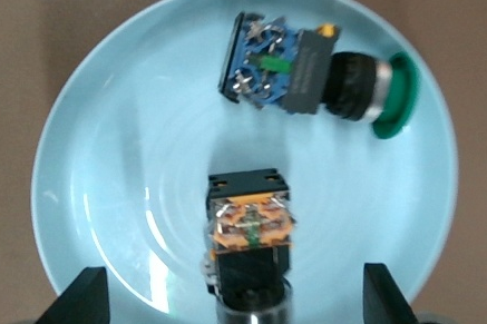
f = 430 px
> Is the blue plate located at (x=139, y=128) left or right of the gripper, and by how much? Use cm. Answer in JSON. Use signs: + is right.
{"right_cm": -4.4}
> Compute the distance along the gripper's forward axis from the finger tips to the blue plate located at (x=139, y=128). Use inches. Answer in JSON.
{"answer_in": 1.1}
